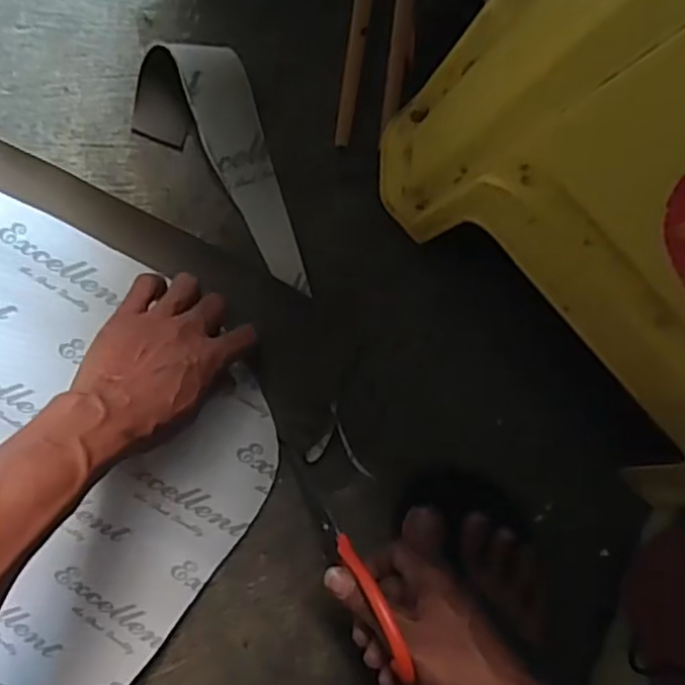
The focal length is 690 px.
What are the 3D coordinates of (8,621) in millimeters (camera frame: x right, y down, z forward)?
(-272, 227, 508)

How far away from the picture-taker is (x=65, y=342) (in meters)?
0.52

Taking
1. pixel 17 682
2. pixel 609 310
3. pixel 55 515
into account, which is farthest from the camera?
pixel 17 682

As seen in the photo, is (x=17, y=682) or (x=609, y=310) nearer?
(x=609, y=310)

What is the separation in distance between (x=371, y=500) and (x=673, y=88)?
13.52 inches

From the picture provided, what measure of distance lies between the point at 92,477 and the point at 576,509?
378mm

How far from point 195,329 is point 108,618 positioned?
0.25 m

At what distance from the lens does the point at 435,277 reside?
53.2 centimetres

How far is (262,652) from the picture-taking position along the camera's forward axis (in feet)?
1.74

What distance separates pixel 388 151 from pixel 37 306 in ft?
0.96

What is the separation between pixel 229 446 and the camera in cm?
53.0

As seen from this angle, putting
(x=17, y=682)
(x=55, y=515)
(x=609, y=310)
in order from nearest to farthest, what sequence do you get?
(x=55, y=515)
(x=609, y=310)
(x=17, y=682)

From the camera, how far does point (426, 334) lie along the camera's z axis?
53.2 centimetres

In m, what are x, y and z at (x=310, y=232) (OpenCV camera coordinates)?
(-0.028, -0.082, 0.539)

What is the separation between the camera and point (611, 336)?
41.6 centimetres

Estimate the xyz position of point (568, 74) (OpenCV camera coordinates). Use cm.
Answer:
(9.3, -11.1, 32.3)

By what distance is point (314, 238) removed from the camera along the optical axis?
1.768 ft

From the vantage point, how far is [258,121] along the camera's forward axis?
0.54 m

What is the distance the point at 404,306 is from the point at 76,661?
37.8 cm

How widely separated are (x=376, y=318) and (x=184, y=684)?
0.34m

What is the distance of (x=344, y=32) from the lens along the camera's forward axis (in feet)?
1.77

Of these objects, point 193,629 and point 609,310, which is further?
point 193,629

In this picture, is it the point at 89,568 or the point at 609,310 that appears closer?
the point at 609,310
